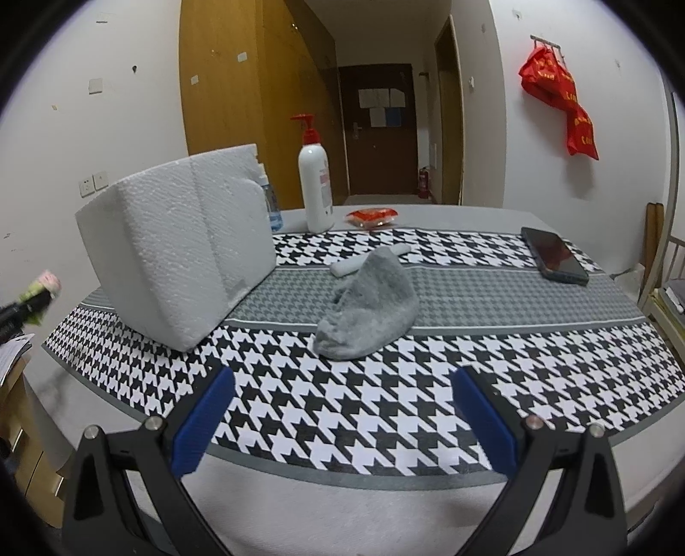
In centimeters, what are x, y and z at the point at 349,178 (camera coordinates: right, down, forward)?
(10.7, -171.4, 372.7)

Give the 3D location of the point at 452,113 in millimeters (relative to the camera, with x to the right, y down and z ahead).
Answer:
(1111, -1803, 2035)

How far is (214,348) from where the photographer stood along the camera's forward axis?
21.4 cm

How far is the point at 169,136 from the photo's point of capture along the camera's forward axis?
3.723 feet

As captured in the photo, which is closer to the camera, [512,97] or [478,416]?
[478,416]

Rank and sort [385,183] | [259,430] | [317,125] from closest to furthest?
1. [259,430]
2. [317,125]
3. [385,183]

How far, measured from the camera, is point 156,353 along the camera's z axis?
21.2 centimetres

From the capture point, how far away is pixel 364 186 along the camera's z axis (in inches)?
148.09

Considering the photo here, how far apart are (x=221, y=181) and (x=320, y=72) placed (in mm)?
2936

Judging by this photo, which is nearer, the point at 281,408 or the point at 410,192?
the point at 281,408

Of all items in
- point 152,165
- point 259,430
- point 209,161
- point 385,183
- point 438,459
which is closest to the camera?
point 438,459

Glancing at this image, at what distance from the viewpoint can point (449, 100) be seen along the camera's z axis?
197.1 centimetres

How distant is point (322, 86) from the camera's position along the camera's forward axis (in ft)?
7.14

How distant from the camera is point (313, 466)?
0.410 ft

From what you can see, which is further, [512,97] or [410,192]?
[410,192]

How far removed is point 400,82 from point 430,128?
84.6cm

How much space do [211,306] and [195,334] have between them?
31 millimetres

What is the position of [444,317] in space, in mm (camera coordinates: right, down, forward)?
(92, 24, 225)

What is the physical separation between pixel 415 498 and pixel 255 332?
189 millimetres

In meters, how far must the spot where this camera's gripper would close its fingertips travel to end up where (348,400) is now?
0.05

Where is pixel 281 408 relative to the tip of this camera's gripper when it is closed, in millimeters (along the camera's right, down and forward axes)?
(-43, 43, 32)

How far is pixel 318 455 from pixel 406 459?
0.167 feet

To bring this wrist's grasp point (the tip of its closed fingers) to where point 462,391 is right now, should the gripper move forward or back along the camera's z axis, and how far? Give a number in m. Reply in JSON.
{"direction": "back", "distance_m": 0.034}

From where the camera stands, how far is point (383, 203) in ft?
10.91

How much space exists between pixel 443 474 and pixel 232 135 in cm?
169.6

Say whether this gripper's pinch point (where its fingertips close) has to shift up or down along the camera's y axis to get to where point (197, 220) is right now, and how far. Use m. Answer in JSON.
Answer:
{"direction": "up", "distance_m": 0.098}

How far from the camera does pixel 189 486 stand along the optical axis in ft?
0.35
